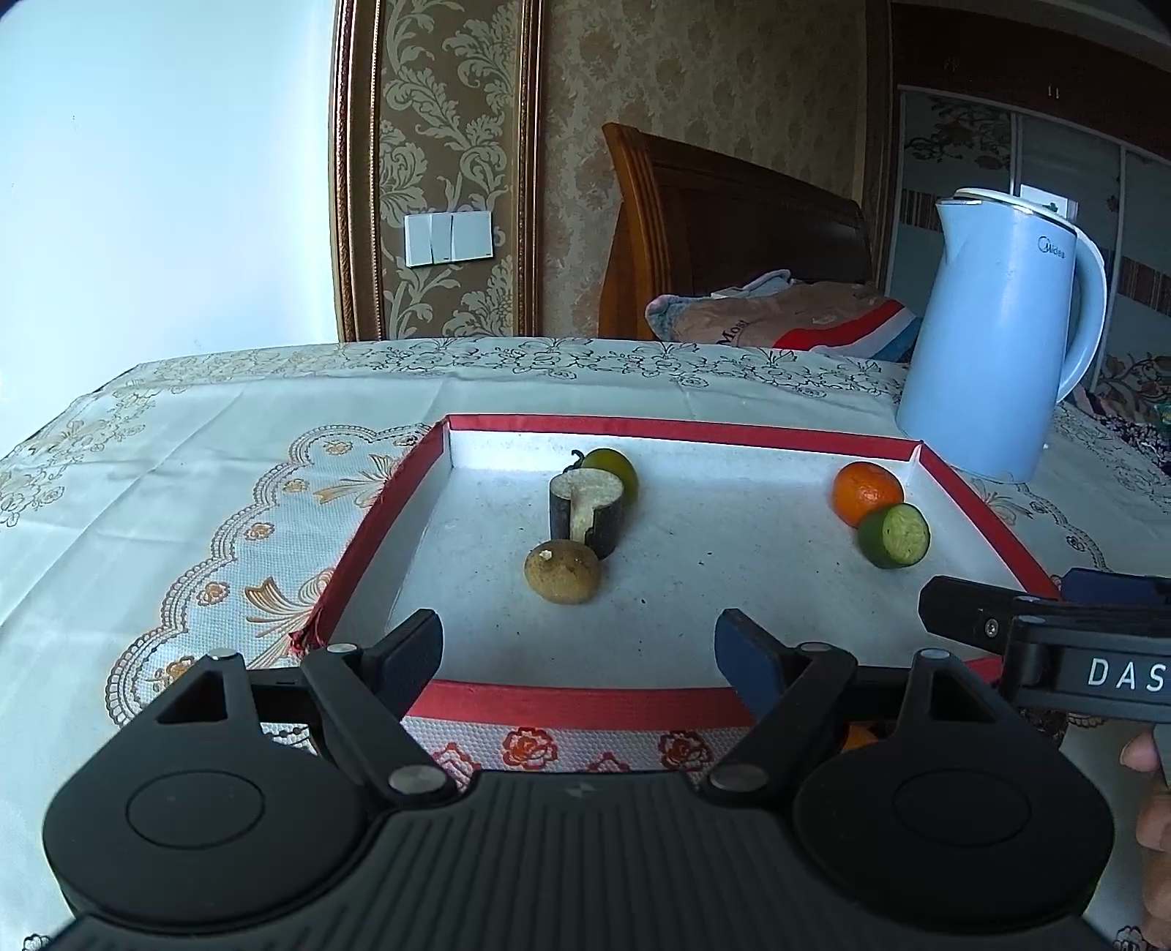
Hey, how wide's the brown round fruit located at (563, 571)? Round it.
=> 3cm
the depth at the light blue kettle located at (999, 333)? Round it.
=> 32cm
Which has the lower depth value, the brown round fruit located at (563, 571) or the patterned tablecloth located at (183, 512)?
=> The brown round fruit
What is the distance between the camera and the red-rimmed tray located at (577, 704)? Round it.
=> 16cm
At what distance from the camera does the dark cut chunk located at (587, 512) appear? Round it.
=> 24cm
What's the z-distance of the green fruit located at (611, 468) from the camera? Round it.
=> 28cm
